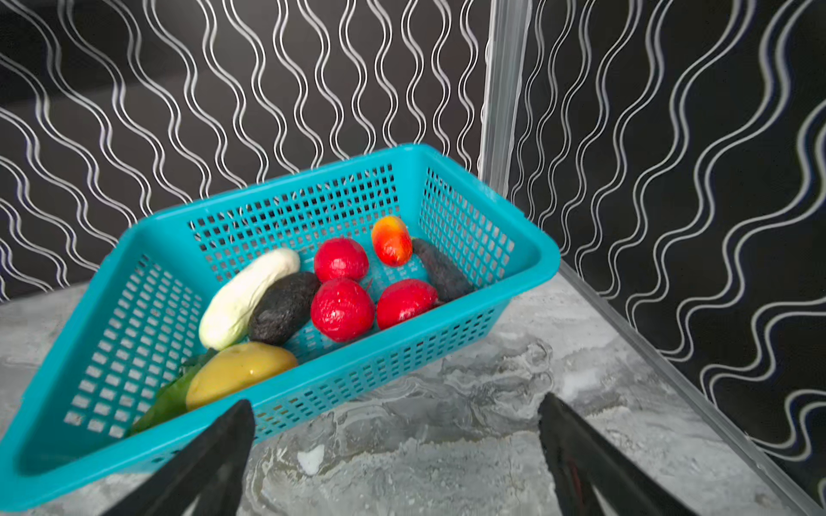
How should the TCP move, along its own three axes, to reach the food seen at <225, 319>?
left by 6.5 inches, down by 3.7 inches, forward by 6.4 inches

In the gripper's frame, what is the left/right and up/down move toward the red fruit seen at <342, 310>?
left by 1.9 inches, down by 2.9 inches

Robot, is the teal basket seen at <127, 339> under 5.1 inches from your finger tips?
no

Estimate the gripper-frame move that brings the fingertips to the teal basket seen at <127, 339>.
left by 8.7 inches, down by 3.2 inches, forward by 4.8 inches

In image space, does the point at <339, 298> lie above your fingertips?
yes

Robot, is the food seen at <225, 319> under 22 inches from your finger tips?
yes

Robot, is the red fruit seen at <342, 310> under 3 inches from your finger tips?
no

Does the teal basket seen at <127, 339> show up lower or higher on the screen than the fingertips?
higher

